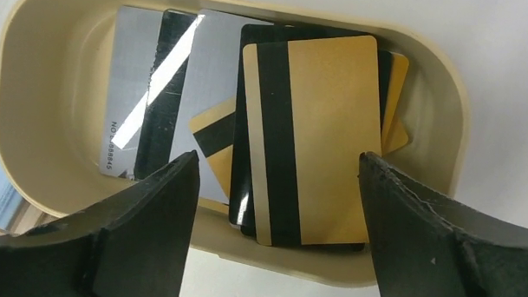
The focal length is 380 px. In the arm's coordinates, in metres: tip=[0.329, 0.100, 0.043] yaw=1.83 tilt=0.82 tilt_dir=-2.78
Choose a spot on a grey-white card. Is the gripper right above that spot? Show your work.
Grey-white card: pixel (139, 20)
Spot straight below the gripper: (279, 156)
Offset right in the picture ≈ -0.070 m
Offset up in the picture ≈ 0.061 m
Picture right, in the arm's axes = (cos(yaw), sin(yaw)) = (cos(1.83), sin(1.83)) = (-0.256, 0.967)
Picture up, in the arm's axes = (-sin(yaw), cos(yaw)) = (-0.967, -0.256)
Move = offset right × picture right + offset up × picture up = -0.070 × (-0.256, 0.967) + 0.061 × (-0.967, -0.256) = (-0.041, -0.083) m
New position = tip + move = (0.329, 0.100) + (-0.041, -0.083) = (0.288, 0.017) m
Distance to move = √((-0.041)² + (-0.083)²) = 0.093 m
Lined up (within 0.02 m)? 0.093 ≥ 0.02, so no
